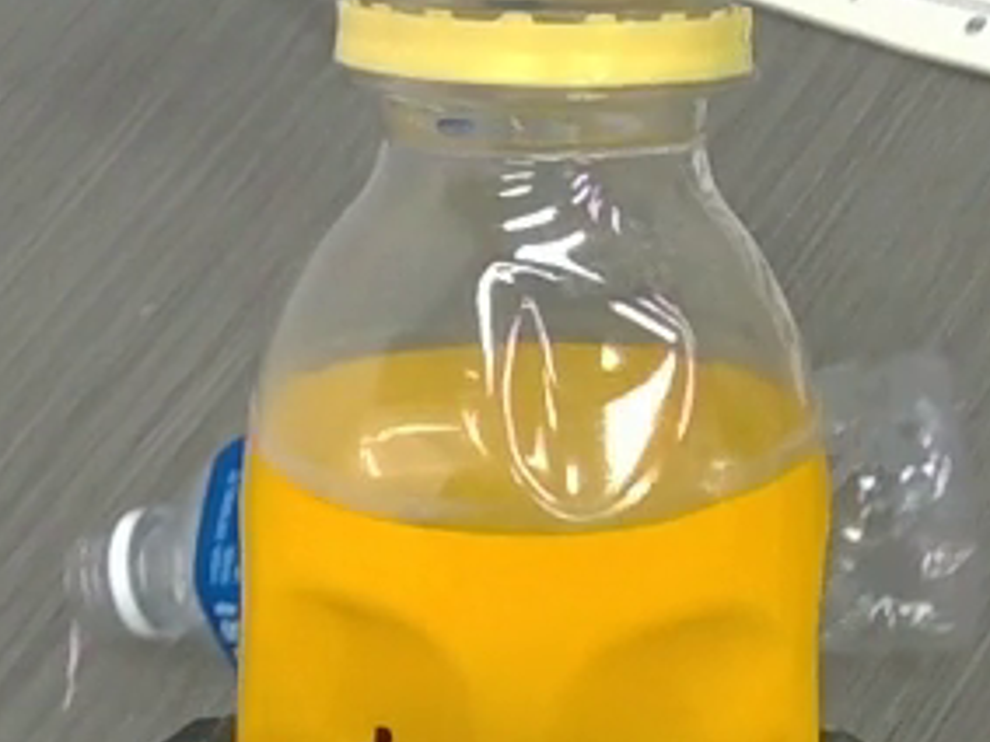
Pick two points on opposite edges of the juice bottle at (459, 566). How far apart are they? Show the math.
True span ≈ 4.5 cm
Endpoints: (245, 563), (818, 572)
Span in the image = √((818 − 245)² + (572 − 563)²) = 573 px
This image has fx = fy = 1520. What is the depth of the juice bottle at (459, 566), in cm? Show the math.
Distance from the camera = focal length × true span ÷ span in the image = 1520 × 4.5 ÷ 573 = 11.9 cm
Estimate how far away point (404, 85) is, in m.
0.104
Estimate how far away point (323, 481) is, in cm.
11.1
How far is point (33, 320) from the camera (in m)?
0.460
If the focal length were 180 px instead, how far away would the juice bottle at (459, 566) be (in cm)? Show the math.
Distance from the camera = focal length × true span ÷ span in the image = 180 × 4.5 ÷ 573 = 1.4 cm
